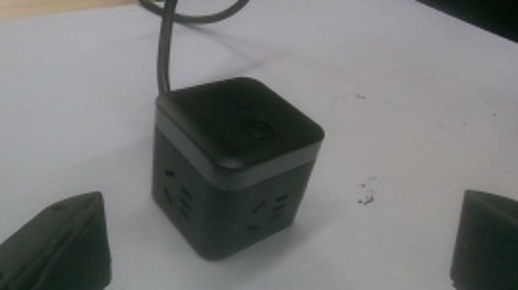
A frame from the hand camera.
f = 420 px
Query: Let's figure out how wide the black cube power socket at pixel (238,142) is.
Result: approximately 2.9 in
